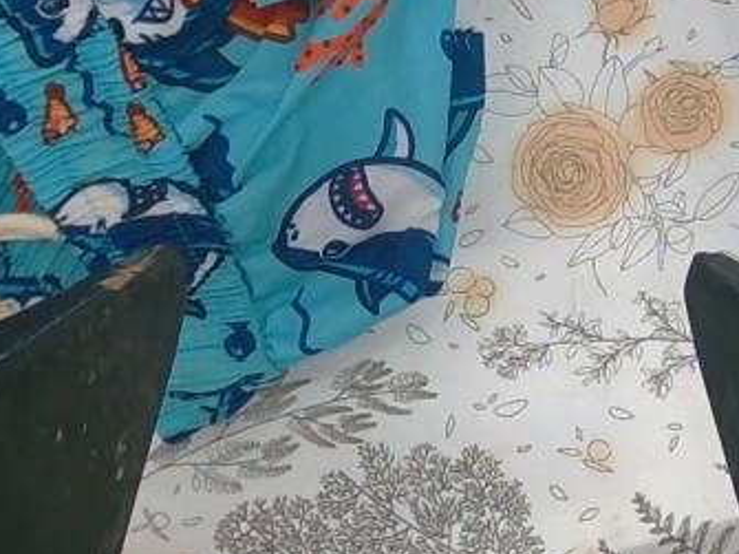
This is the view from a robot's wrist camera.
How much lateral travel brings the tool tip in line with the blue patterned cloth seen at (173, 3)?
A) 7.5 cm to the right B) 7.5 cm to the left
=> B
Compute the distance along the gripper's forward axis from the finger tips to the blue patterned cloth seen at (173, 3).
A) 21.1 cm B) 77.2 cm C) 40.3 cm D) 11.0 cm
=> D
